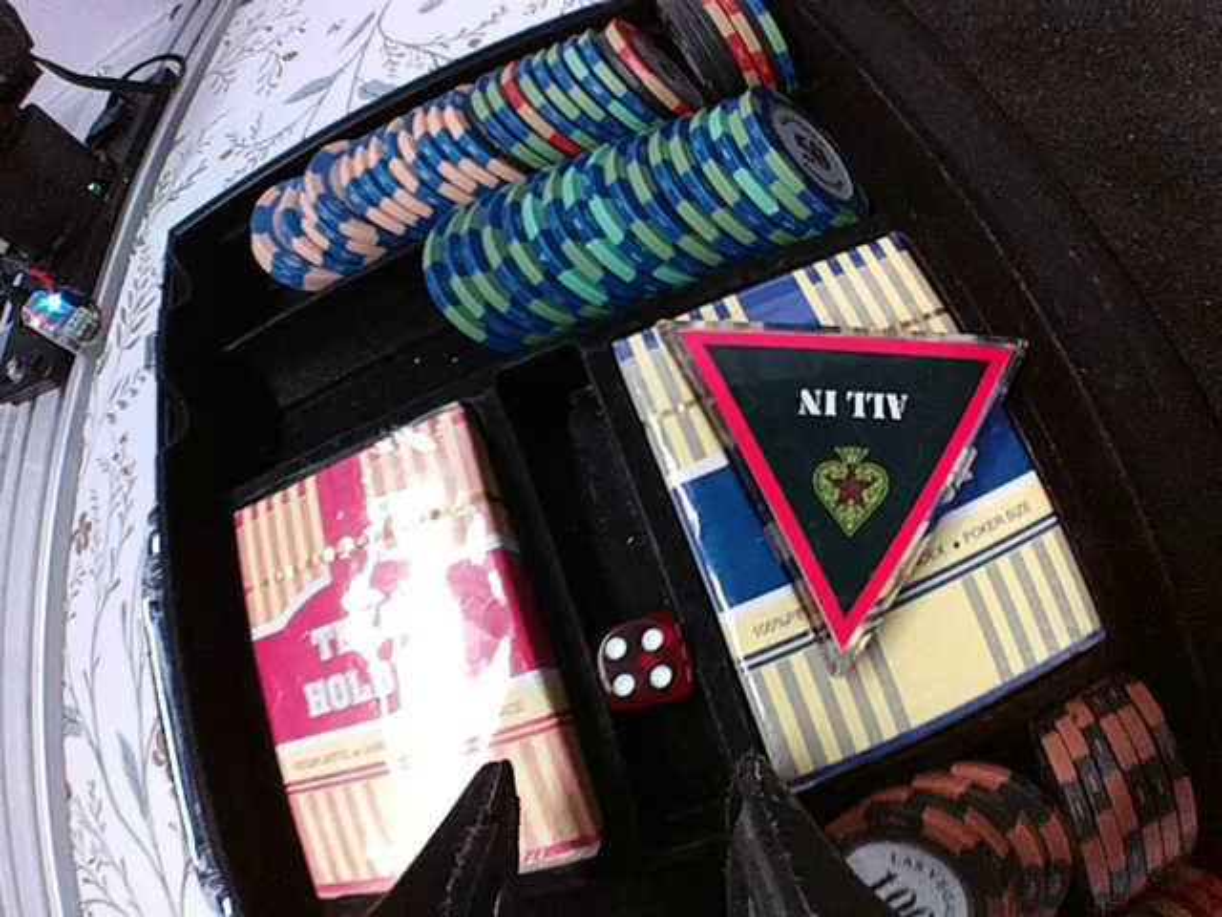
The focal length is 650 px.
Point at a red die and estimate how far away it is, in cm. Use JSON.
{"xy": [642, 654], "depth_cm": 11.4}
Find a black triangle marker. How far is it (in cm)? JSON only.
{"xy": [850, 430], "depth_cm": 10.2}
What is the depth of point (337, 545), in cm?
12.7
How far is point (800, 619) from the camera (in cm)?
10.4
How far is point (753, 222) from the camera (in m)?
0.125
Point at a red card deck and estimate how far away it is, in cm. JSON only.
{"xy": [409, 673], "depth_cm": 11.6}
